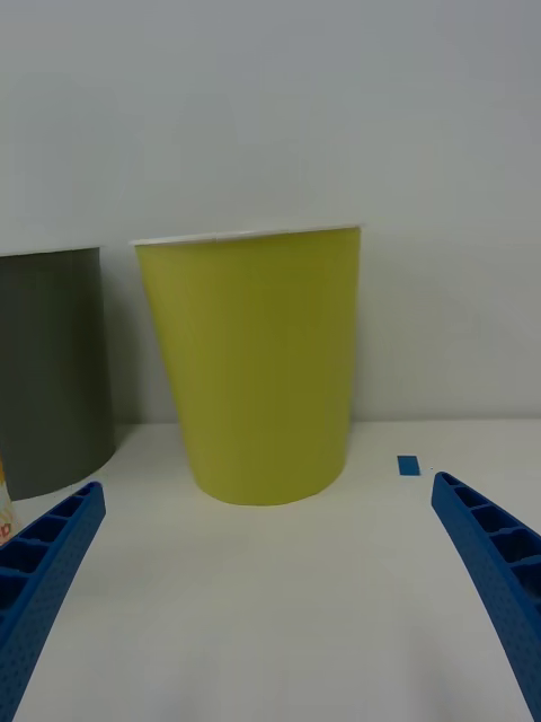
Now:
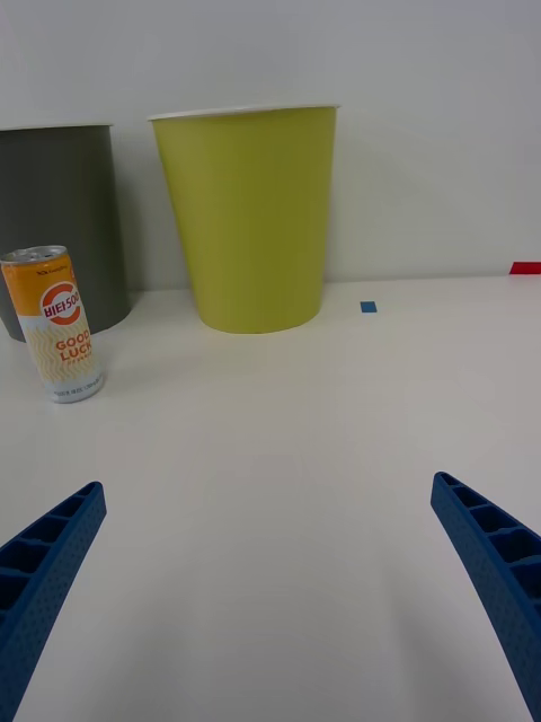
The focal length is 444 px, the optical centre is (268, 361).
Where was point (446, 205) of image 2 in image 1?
[501, 334]
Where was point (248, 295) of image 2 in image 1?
[249, 455]
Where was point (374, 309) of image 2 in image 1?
[415, 469]
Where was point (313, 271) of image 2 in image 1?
[336, 422]
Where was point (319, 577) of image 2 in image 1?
out of view
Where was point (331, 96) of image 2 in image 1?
[357, 213]
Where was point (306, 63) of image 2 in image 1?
[327, 180]
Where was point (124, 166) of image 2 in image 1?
[121, 287]
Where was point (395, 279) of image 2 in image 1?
[439, 418]
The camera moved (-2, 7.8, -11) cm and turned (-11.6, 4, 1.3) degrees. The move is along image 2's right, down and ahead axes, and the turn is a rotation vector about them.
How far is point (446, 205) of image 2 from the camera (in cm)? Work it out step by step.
Same point in image 1: (501, 334)
Lens distortion: small
Without the rotation = (501, 334) rotated by (11.6, -4, -1.3) degrees = (468, 239)
Parallax in y = 239 - 205 = 34 px
Pixels from centre = 239 - 361 = -122 px
Depth = (focal length · move down - pixels from centre · move ahead) / parallax = (444 · 7.8 - (-122) · (-11)) / 34 = (3463.2 - 1342) / 34 = 2121.2 / 34 = 62.4 cm
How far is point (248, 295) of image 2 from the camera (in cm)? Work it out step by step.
Same point in image 1: (249, 455)
Lens distortion: small
Without the rotation = (249, 455) rotated by (11.6, -4, -1.3) degrees = (220, 365)
Parallax in y = 365 - 295 = 70 px
Pixels from centre = 365 - 361 = 4 px
Depth = (focal length · move down - pixels from centre · move ahead) / parallax = (444 · 7.8 - 4 · (-11)) / 70 = (3463.2 - (-44)) / 70 = 3507.2 / 70 = 50.1 cm
